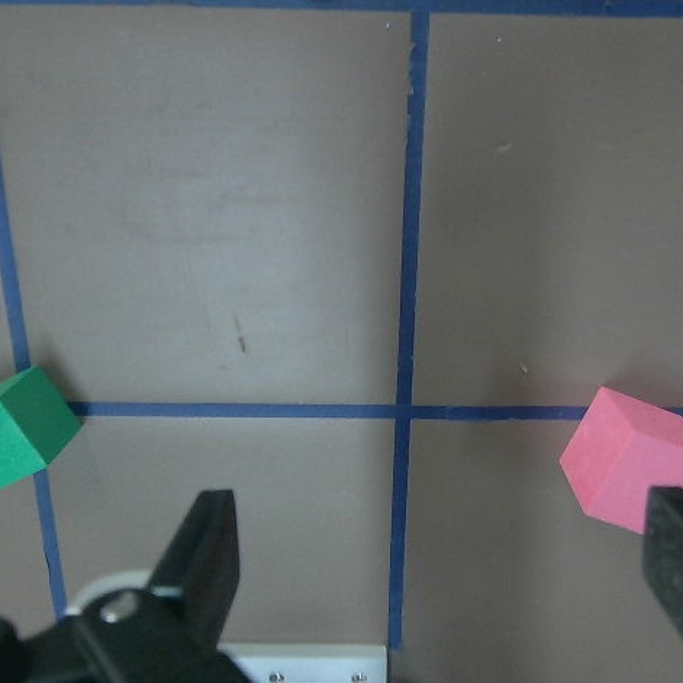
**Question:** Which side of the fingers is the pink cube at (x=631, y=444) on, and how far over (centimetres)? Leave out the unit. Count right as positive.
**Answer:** 11.9

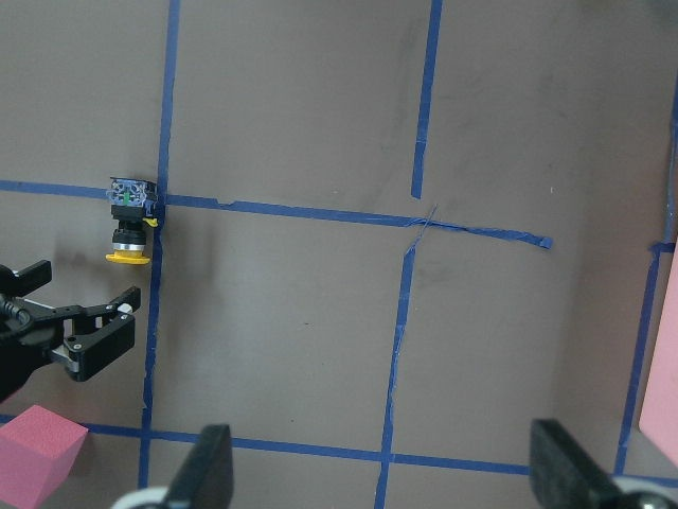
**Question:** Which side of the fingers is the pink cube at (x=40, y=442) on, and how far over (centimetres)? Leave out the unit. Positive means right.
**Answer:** -28.9

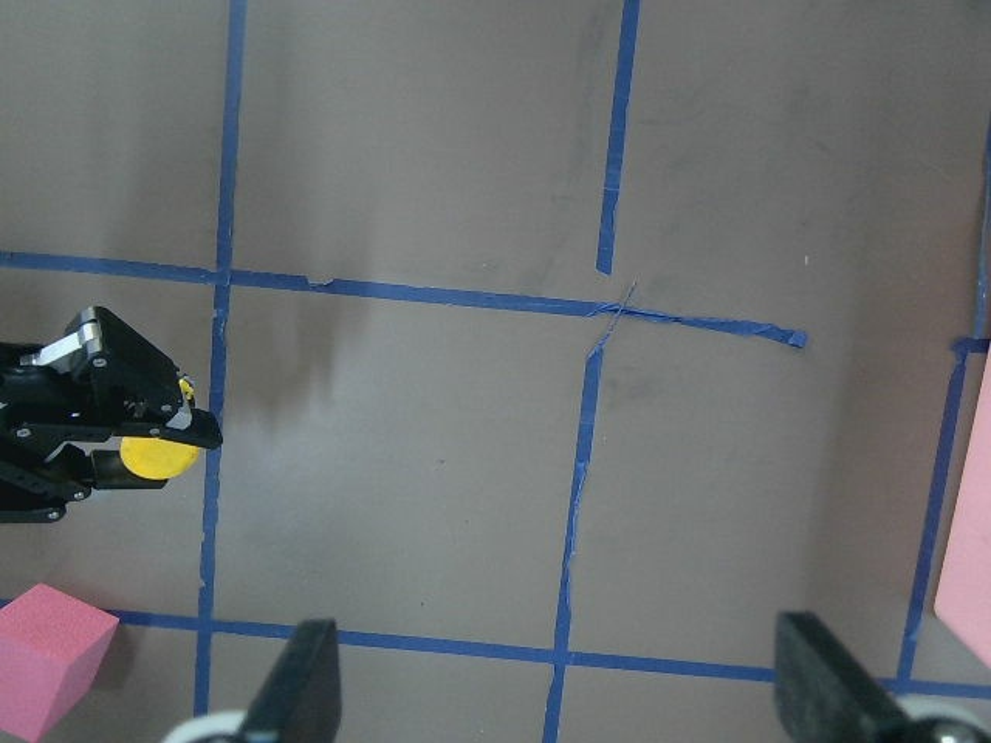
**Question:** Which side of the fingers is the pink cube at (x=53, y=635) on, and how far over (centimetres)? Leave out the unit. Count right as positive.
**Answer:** -29.2

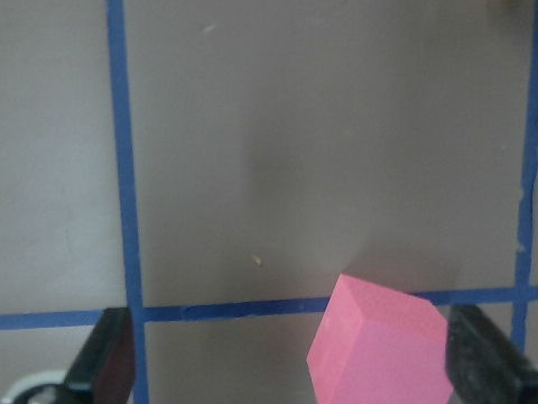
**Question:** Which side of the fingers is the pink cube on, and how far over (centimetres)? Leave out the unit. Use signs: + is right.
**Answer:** 4.8

